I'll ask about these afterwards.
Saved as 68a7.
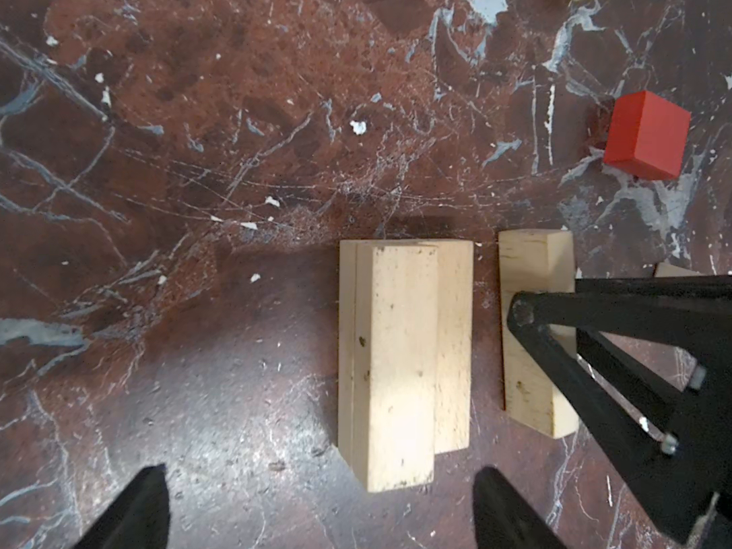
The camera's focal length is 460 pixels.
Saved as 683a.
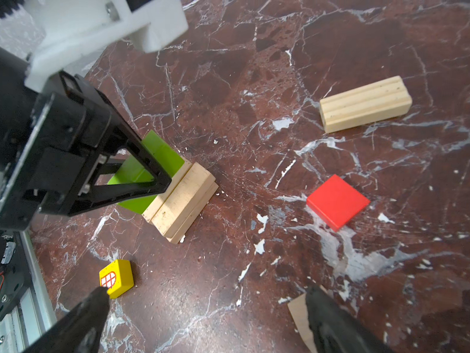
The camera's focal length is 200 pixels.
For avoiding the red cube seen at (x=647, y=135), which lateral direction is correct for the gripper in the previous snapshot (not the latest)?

Left.

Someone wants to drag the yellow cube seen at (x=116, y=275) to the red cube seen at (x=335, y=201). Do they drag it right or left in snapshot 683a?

Right.

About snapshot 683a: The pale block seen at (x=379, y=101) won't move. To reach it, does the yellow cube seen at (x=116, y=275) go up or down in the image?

Up.

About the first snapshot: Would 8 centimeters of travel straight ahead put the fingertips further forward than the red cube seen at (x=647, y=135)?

Nope.

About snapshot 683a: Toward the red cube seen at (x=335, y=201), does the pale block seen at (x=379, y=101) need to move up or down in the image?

Down.

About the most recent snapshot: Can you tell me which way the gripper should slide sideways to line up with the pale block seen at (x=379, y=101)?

Right.

